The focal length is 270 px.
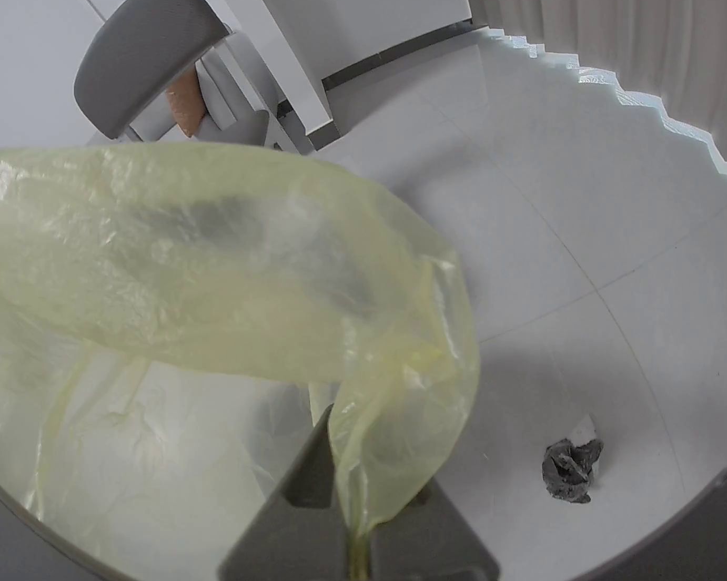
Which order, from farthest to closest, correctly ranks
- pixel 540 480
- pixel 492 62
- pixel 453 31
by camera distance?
pixel 453 31 → pixel 492 62 → pixel 540 480

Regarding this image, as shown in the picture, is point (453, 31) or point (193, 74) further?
point (453, 31)

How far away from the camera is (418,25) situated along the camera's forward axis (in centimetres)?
121.6

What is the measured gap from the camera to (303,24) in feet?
3.69

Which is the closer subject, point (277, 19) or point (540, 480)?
point (540, 480)

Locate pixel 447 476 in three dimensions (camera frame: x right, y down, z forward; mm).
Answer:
(154, 342, 442)

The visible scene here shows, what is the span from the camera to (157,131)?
3.909 ft

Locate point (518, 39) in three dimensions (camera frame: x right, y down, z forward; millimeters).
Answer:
(859, -1314, 985)

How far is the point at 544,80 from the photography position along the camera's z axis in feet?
2.65

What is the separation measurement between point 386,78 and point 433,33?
52.1cm

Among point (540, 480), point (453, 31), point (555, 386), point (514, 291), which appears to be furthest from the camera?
point (453, 31)

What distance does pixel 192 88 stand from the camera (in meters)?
0.76

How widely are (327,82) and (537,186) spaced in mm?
1521

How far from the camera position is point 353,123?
114.4 centimetres

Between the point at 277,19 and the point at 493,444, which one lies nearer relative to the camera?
the point at 493,444

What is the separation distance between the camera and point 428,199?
0.76 meters

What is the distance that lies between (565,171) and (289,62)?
3.375ft

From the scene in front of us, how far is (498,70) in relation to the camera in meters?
0.95

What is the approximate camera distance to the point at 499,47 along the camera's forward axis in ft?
3.48

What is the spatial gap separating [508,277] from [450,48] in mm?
1592

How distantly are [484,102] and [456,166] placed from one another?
0.41 metres

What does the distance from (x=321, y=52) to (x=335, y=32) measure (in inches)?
5.96

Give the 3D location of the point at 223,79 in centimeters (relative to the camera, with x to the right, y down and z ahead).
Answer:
(-52.2, -78.0, 76.5)
